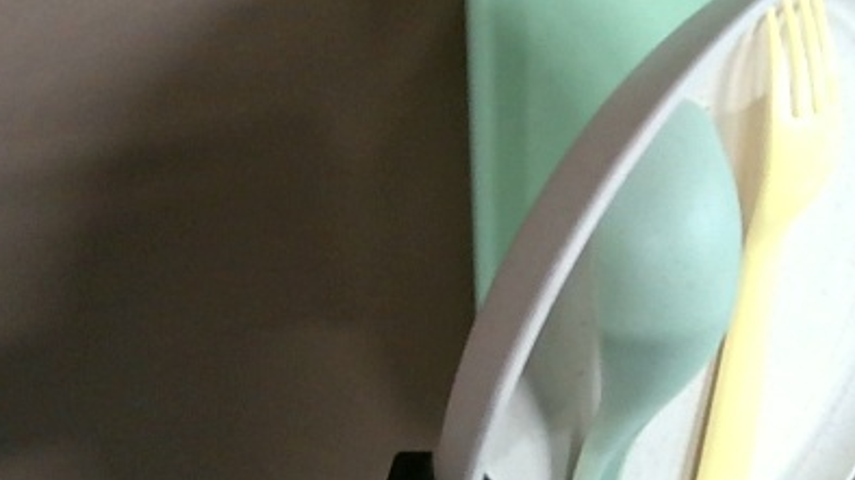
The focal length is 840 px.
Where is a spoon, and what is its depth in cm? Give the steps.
Position in the image: (665, 242)
Edge pixels: (596, 317), (724, 329)
Apparent span = √((724 - 596)² + (329 - 317)²) = 129 px
Real span ≈ 2.7 cm
Depth = focal length · real span / apparent span = 840 · 2.7 / 129 = 17.6 cm
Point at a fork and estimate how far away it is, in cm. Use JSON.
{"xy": [801, 142], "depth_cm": 19.9}
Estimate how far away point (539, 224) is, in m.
0.130
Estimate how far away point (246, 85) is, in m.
0.197
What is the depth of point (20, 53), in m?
0.168
